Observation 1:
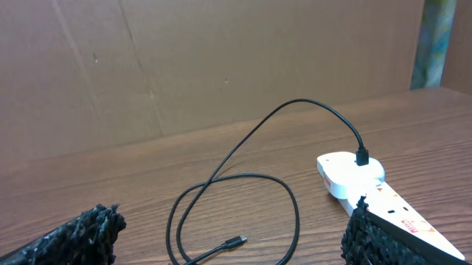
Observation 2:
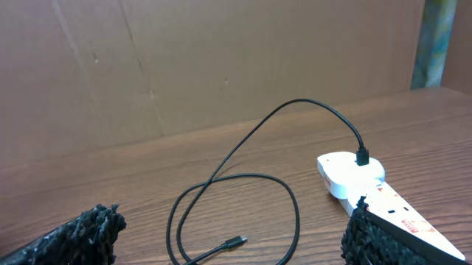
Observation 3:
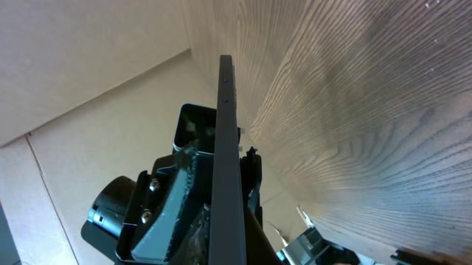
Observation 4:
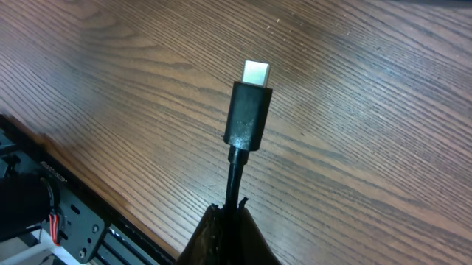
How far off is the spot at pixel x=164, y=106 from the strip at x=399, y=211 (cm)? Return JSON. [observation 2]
{"estimate_cm": 52.8}
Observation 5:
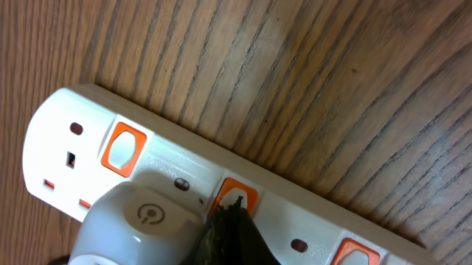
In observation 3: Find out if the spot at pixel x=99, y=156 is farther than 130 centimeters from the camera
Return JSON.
{"estimate": false}
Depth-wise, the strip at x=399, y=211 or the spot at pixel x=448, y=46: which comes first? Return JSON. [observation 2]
{"estimate": "strip at x=399, y=211"}
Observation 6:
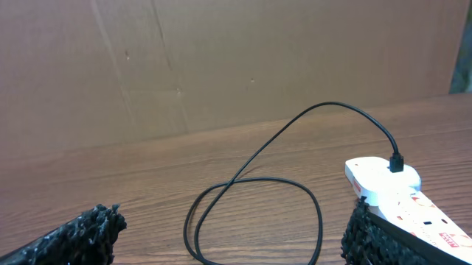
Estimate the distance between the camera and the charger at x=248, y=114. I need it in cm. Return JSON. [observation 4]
{"estimate_cm": 8.3}
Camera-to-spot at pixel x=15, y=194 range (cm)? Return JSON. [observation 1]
{"estimate_cm": 51.1}
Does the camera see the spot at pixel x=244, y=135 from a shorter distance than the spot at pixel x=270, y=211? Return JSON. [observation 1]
{"estimate": false}
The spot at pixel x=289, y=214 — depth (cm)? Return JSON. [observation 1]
{"estimate_cm": 32.7}
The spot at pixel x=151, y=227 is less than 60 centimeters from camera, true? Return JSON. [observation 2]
{"estimate": true}
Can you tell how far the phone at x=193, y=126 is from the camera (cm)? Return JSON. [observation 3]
{"estimate_cm": 21.1}
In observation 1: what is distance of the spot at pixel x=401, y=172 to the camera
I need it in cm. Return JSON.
{"estimate_cm": 35.8}
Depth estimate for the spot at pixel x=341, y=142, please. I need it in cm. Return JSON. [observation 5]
{"estimate_cm": 10.5}
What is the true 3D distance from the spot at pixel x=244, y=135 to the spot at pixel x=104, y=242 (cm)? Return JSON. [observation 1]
{"estimate_cm": 48.3}
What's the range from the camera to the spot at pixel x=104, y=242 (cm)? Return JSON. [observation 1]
{"estimate_cm": 8.5}
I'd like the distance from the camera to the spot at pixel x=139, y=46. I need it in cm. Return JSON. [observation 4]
{"estimate_cm": 27.5}
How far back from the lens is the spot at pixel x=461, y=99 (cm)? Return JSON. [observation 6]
{"estimate_cm": 55.0}
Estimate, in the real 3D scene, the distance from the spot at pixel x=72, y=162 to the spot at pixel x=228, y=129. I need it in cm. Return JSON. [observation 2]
{"estimate_cm": 40.7}
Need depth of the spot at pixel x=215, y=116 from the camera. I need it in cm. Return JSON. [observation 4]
{"estimate_cm": 25.4}
